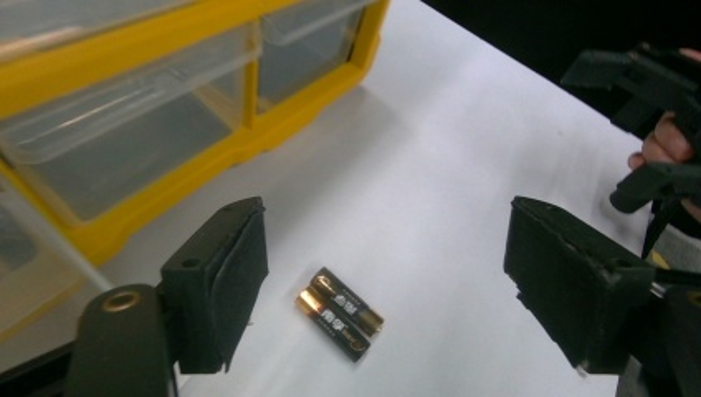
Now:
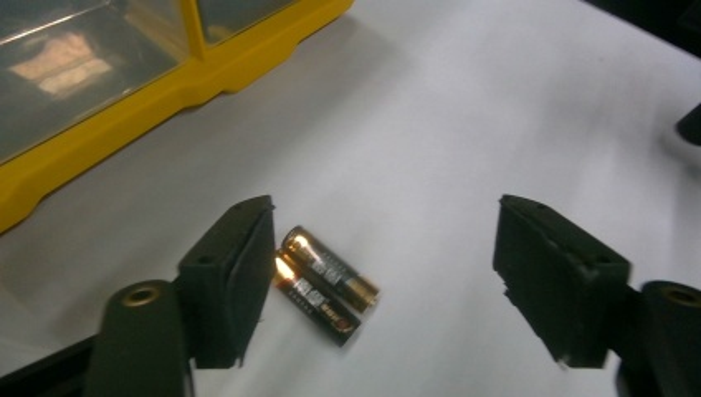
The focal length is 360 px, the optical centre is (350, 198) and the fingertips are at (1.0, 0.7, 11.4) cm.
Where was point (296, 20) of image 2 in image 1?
[322, 95]
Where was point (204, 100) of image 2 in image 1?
[247, 159]
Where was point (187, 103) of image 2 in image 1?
[235, 162]
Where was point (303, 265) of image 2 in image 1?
[328, 298]
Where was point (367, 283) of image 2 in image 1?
[375, 314]
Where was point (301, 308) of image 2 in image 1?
[327, 332]
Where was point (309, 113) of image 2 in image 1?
[328, 170]
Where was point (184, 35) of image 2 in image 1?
[240, 111]
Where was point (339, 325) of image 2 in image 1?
[355, 345]
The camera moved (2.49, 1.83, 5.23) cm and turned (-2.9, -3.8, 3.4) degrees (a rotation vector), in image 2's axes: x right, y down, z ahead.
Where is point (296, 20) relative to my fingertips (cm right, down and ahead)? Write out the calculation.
Match in image 1: (322, 95)
Lens distortion: small
Corrected for the turn = (322, 95) rotated by (2.9, 3.8, -3.4) degrees = (339, 77)
Parallax in y = 77 - 20 = 57 px
Pixels from centre = 77 - 198 = -121 px
Depth = (focal length * move down - pixels from centre * move ahead) / parallax = (360 * 1.83 - (-121) * 5.23) / 57 = (658.8 - (-632.83)) / 57 = 1291.63 / 57 = 22.7 cm
Right of the camera = (x - centre x) * depth / focal length = (296 - 350) * 22.7 / 360 = -3.4 cm
Down from the camera = (y - centre y) * depth / focal length = (20 - 198) * 22.7 / 360 = -11.2 cm
From the fingertips = (right, down, depth) - fingertips = (-3.4, -11.2, 22.7) - (1.0, 0.7, 11.4) = (-4.4, -11.9, 11.3) cm
If I closed now, would that point be between the fingertips? no
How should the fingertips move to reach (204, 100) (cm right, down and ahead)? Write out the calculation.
Match in image 1: (247, 159)
Lens distortion: small
Corrected for the turn = (247, 159) rotated by (2.9, 3.8, -3.4) degrees = (269, 147)
Parallax in x = 269 - 204 = 65 px
Pixels from centre = 269 - 350 = -81 px
Depth = (focal length * move right - pixels from centre * move ahead) / parallax = (360 * 2.49 - (-81) * 5.23) / 65 = (896.4 - (-423.63)) / 65 = 1320.03 / 65 = 20.3 cm
Right of the camera = (x - centre x) * depth / focal length = (204 - 350) * 20.3 / 360 = -8.2 cm
Down from the camera = (y - centre y) * depth / focal length = (100 - 198) * 20.3 / 360 = -5.5 cm
From the fingertips = (right, down, depth) - fingertips = (-8.2, -5.5, 20.3) - (1.0, 0.7, 11.4) = (-9.2, -6.2, 8.9) cm
If I closed now, would that point be between the fingertips? no
